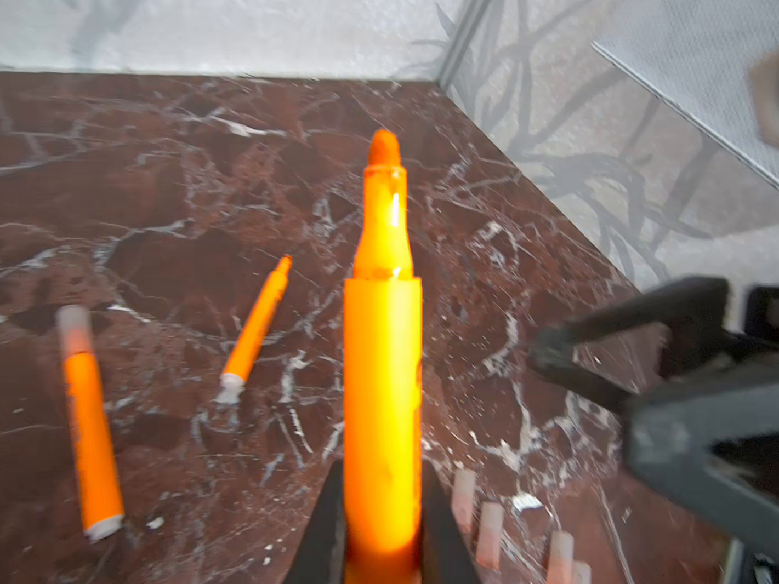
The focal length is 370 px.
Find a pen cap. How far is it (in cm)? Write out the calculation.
Pixel: (74, 318)
Endpoints: (71, 305), (78, 353)
Size in the image = √((78 − 71)² + (353 − 305)²) = 49 px
Physical size ≈ 3.2 cm
Distance from the camera = focal length × physical size / size in the image = 370 × 3.2 / 49 = 24.2 cm
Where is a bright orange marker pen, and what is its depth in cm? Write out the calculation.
Pixel: (250, 343)
Endpoints: (223, 402), (286, 255)
Size in the image = √((286 − 223)² + (402 − 255)²) = 160 px
Physical size ≈ 12.5 cm
Distance from the camera = focal length × physical size / size in the image = 370 × 12.5 / 160 = 28.9 cm
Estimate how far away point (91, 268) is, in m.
0.27
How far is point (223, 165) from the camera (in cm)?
38.5
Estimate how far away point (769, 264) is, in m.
0.51
